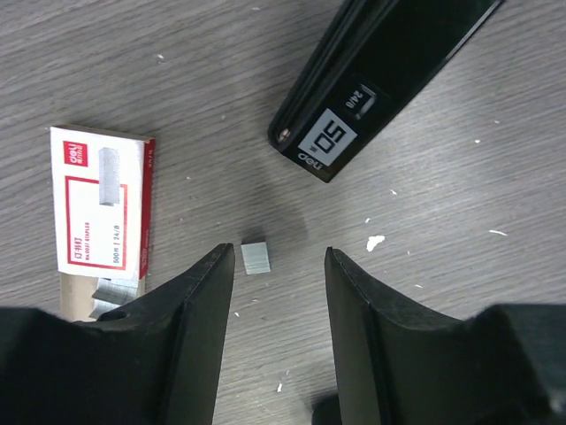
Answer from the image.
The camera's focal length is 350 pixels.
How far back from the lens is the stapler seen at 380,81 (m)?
~0.099 metres
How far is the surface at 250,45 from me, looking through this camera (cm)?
~14.5 centimetres
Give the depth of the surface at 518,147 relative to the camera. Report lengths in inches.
~6.5 inches
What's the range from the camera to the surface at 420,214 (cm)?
~17.4 centimetres
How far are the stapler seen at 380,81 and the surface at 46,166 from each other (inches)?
~5.9 inches
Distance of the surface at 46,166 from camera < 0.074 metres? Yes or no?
No
